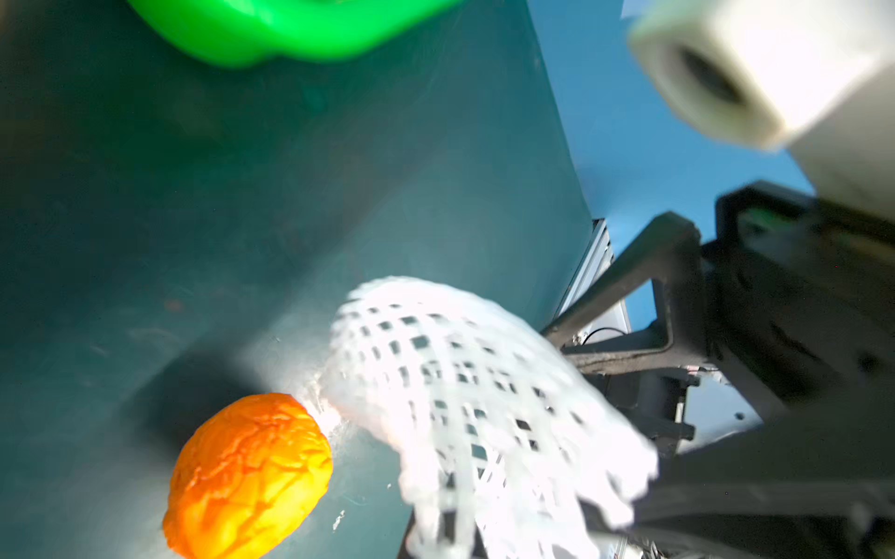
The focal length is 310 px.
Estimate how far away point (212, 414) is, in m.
0.16
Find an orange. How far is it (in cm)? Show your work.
Location: (253, 470)
Opposite edges: (196, 431), (287, 536)
Size in pixels = sqrt((287 - 196)^2 + (536 - 431)^2) = 139 px
Physical size: about 6.0 cm
Depth = focal length * physical size / size in pixels = 310 * 6.0 / 139 = 13.4 cm
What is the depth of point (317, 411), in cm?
20.3
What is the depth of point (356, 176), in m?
0.22
